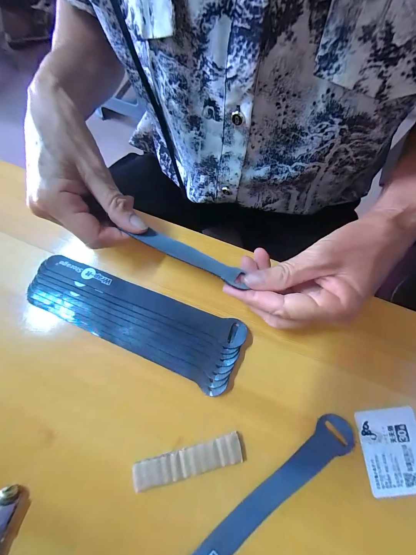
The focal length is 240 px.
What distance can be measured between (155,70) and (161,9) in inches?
1.79

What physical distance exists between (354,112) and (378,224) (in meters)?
0.084

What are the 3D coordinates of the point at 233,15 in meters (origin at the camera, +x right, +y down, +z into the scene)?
(0.016, -0.163, 0.149)

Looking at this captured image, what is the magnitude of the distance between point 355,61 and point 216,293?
0.190 metres

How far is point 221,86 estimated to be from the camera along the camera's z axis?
185 mm

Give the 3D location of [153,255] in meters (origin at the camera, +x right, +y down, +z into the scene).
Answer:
(-0.055, -0.022, 0.242)

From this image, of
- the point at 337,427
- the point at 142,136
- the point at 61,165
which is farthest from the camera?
the point at 142,136

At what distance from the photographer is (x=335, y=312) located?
6.52 inches

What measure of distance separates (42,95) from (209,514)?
0.342 meters

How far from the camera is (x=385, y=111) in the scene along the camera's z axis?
0.171m

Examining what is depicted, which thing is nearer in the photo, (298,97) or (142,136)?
(298,97)

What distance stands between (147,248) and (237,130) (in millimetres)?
138

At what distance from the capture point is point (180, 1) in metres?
0.157

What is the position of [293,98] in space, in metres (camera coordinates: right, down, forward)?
(0.067, -0.140, 0.186)

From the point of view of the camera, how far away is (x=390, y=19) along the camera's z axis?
13.1 centimetres

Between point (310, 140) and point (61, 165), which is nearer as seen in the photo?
point (61, 165)

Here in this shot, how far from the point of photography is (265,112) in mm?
197

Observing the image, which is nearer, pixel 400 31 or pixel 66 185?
pixel 400 31

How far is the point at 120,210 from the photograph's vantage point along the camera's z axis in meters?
0.195

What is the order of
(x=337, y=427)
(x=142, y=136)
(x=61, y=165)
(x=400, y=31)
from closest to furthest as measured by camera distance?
(x=400, y=31), (x=61, y=165), (x=337, y=427), (x=142, y=136)

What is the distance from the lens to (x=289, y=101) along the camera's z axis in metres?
0.189

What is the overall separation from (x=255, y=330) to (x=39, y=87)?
26.2cm

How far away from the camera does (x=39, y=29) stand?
1.149 m
